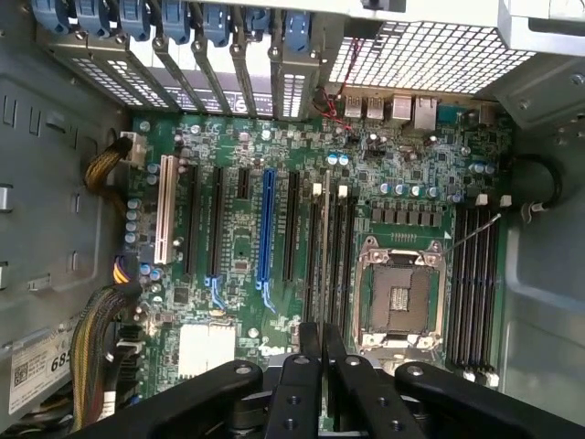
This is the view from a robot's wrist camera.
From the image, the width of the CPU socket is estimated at 8 centimetres.
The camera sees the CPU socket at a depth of 30 centimetres.
